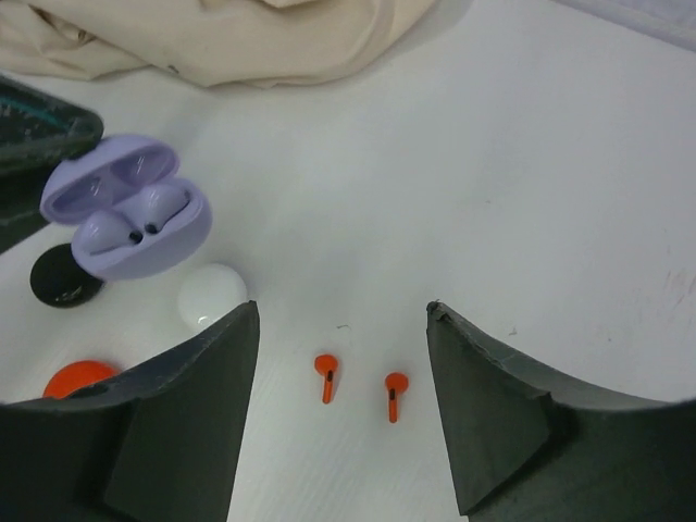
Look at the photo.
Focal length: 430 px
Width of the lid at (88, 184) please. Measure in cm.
1.9 centimetres
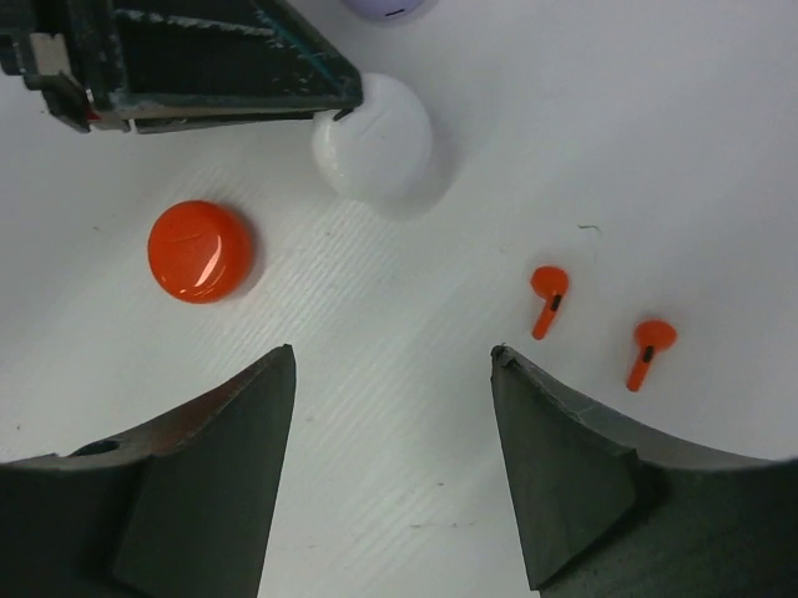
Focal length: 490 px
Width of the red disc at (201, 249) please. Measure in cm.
4.8 centimetres
